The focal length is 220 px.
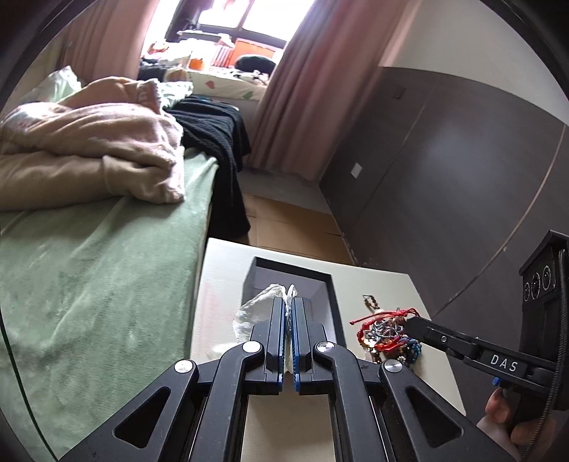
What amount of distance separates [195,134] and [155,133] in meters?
0.22

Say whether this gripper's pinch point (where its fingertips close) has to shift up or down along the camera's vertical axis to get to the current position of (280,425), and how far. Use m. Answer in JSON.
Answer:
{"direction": "down", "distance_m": 0.147}

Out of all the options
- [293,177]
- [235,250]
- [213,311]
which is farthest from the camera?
[293,177]

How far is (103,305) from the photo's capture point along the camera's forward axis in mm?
178

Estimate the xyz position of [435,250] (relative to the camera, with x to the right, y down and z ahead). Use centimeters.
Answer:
(58.6, 1.1, 71.7)

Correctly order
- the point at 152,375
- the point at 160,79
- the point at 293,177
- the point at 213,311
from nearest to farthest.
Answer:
the point at 152,375 → the point at 213,311 → the point at 160,79 → the point at 293,177

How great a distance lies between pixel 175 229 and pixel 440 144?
3.414ft

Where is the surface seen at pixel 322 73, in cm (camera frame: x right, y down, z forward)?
(24.0, -117.2, 111.5)

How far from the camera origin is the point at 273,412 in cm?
17.8

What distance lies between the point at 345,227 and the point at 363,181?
1.038ft

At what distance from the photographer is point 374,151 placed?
1.16 meters

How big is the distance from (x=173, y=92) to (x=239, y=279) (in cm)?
106.6

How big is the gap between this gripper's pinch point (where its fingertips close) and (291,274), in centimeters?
14.2

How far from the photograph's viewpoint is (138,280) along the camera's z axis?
225 millimetres

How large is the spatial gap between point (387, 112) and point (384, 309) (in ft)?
4.15

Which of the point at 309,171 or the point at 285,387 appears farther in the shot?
the point at 309,171

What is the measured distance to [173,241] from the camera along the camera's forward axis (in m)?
0.30

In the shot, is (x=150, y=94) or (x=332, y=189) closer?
(x=150, y=94)

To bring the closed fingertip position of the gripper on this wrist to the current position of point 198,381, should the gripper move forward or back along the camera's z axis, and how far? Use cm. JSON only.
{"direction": "back", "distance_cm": 7.2}

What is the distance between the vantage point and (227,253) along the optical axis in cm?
31.7

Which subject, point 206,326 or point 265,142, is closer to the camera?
point 206,326

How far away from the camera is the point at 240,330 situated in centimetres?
14.2

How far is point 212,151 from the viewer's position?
0.56m

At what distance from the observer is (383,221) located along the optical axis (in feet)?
3.40

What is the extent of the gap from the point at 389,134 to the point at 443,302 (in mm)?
947

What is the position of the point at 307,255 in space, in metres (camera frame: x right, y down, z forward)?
(0.107, 0.042, 1.110)

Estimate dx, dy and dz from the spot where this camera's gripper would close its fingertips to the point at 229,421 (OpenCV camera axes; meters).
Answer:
(-0.014, 0.009, -0.090)
